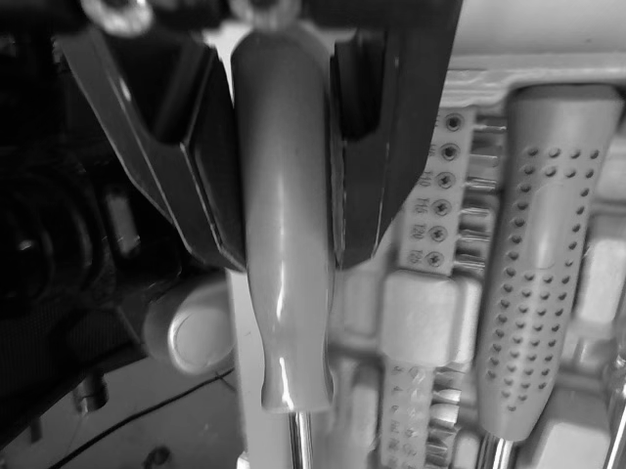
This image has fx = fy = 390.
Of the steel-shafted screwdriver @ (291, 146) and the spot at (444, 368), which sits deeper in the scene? The spot at (444, 368)
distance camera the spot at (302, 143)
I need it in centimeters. Approximately 7.1 cm
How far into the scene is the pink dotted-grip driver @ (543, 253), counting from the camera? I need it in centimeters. Approximately 9.3 cm
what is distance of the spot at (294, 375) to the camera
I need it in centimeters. Approximately 9.5 cm
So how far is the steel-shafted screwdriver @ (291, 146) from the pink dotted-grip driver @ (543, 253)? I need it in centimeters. Approximately 6.8 cm
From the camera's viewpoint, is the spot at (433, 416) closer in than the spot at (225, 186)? No
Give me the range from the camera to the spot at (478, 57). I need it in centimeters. Approximately 8.6 cm
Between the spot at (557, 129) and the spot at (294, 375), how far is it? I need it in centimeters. Approximately 8.4 cm
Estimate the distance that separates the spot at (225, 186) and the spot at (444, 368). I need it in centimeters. Approximately 9.2 cm
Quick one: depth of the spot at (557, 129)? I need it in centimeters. Approximately 8.4 cm
